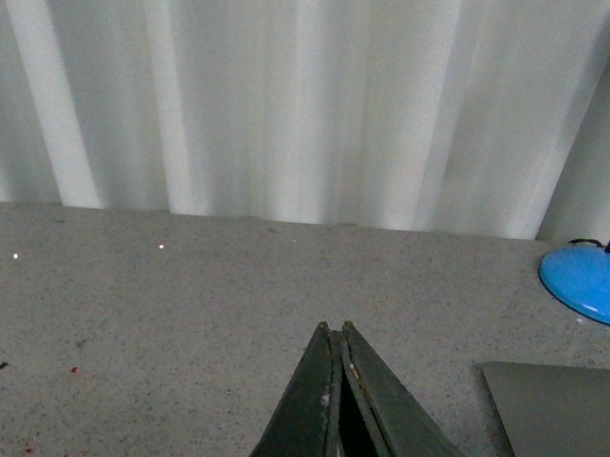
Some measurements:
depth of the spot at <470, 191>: 24.3in.
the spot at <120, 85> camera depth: 21.9in.
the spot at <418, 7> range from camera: 19.0in.
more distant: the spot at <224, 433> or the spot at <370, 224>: The spot at <370, 224>.
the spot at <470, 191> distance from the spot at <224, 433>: 17.3in.
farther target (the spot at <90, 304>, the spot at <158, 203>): The spot at <158, 203>.
